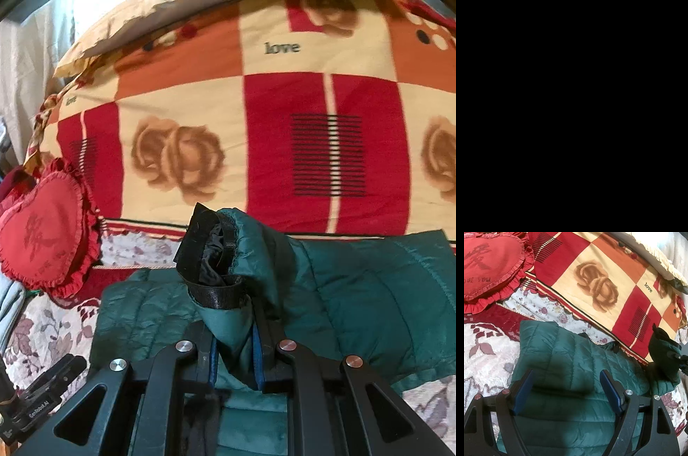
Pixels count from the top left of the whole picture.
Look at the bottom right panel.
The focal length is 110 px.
In this image, the depth of the dark green quilted jacket at (568, 363) is roughly 21 centimetres.
The spot at pixel (618, 280) is at a depth of 36 centimetres.
Measured from the camera, the spot at pixel (566, 336) sits behind the spot at pixel (551, 399) by 11 centimetres.
The camera depth at the spot at pixel (575, 280) is 34 centimetres.
Between the spot at pixel (570, 430) and the spot at pixel (513, 337), the lens is nearest to the spot at pixel (570, 430).
A string stretched from the spot at pixel (618, 280) to the dark green quilted jacket at (568, 363) would measure 39 centimetres.
The range from the camera to the spot at pixel (563, 416) is 14 centimetres.
